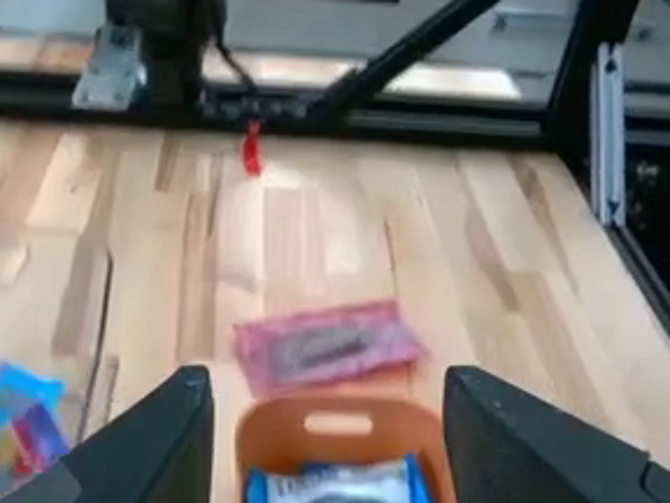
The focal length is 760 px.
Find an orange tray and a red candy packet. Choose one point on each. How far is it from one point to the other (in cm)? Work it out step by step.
Orange tray: at (340, 429), depth ≈ 37.3 cm
Red candy packet: at (315, 348), depth ≈ 46.6 cm
Difference across the image ≈ 3.1 cm
Depth difference = 46.6 - 37.3 = 9.3 cm
Straight-line distance = √(difference across the image² + depth difference²) = √(3.1² + 9.3²) = 9.8 cm
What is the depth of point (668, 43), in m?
3.29
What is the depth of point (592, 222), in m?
0.61
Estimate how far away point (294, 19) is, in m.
0.98
